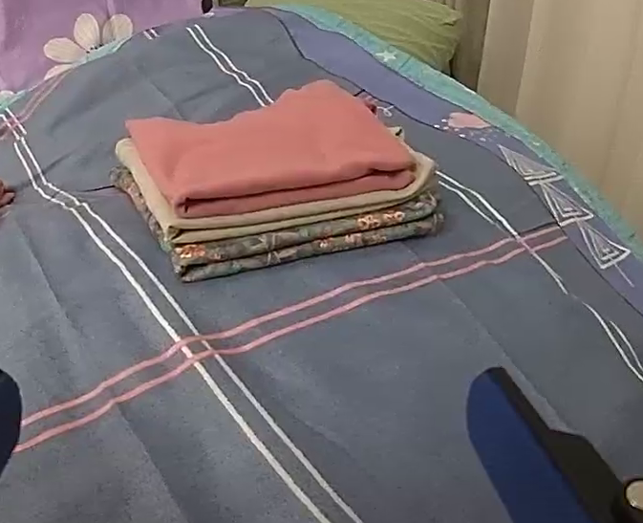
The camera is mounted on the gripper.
The camera is separated from the spot at column 267, row 66 by 81.9cm.
The camera sees the spot at column 599, row 48 at a depth of 87.6cm.
In the real scene, the spot at column 415, row 426 and the spot at column 599, row 48 are separated by 82.0cm, point to point.
Measured from the camera, the spot at column 113, row 490 is 27.1cm away.
Between the spot at column 460, row 188 and the spot at column 113, row 490, the distance is 41.5cm.
In camera coordinates, the spot at column 605, row 403 has a depth of 37.0cm.
